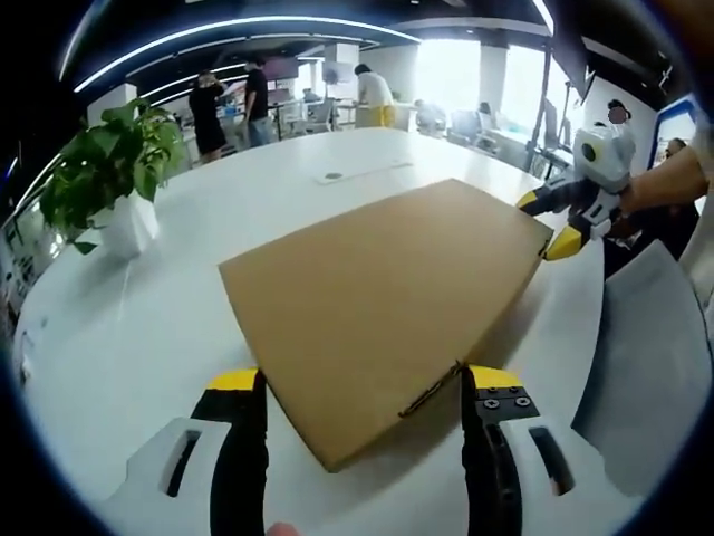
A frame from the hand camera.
[request] camera to the point at (296, 218) longer than camera to the point at (416, 66)?
[reply] no
[request] Camera distance of the point at (184, 388), in cm? Tell me briefly.
[reply] Its depth is about 16 cm.
[request] What is the Euclidean distance between the point at (453, 453) and the point at (184, 388), in cm? Tell me briefly.
[reply] Roughly 25 cm.
